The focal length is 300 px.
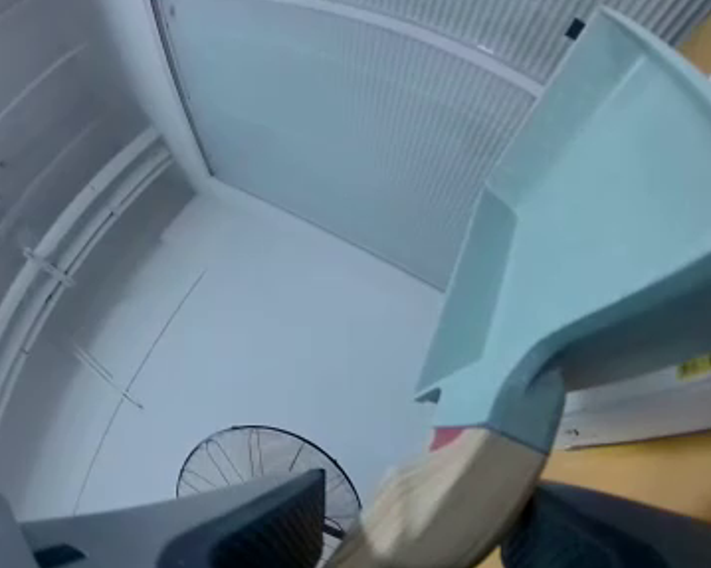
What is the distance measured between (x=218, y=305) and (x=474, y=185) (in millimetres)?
1484

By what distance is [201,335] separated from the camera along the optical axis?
1.633 metres

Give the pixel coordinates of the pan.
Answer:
(626,218)

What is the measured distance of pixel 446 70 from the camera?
69.6 centimetres

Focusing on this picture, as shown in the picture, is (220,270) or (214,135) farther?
(220,270)

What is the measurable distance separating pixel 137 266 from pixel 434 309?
6.342 ft

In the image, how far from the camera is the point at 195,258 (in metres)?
1.859

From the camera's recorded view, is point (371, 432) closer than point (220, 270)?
Yes

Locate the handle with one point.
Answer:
(436, 523)

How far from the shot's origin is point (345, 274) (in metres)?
1.726

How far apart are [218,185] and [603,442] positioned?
82.13 inches

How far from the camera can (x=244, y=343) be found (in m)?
1.601

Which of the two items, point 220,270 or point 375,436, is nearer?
point 375,436

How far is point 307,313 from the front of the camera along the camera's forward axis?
164.8 cm

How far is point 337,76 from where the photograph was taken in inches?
34.59

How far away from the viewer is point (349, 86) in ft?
2.925

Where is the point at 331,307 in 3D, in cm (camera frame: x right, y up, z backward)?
(-13.2, -12.9, -165.2)

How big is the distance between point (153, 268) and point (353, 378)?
1488 mm

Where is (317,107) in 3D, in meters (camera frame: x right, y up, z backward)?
(-0.148, 0.631, -1.022)
